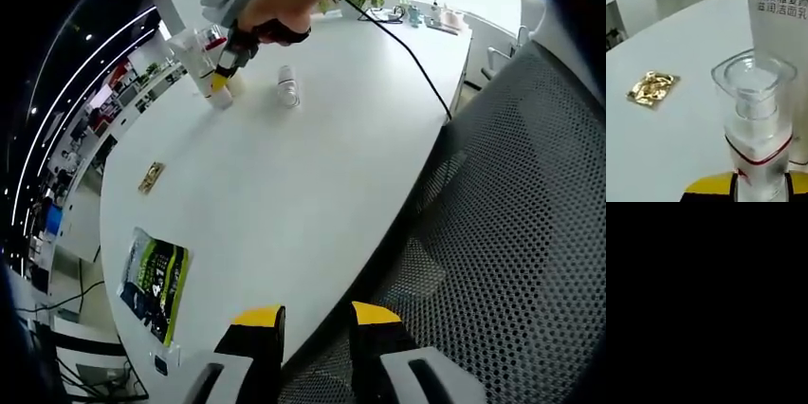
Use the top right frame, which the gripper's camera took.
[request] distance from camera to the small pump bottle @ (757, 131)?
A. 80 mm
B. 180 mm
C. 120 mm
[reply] A
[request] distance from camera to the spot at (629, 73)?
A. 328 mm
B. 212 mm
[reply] A
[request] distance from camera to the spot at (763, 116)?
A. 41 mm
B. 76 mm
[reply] B
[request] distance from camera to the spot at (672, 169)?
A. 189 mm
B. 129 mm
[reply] A
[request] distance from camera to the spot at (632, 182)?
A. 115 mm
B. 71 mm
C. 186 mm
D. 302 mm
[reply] C
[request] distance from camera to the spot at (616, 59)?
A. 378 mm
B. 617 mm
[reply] A
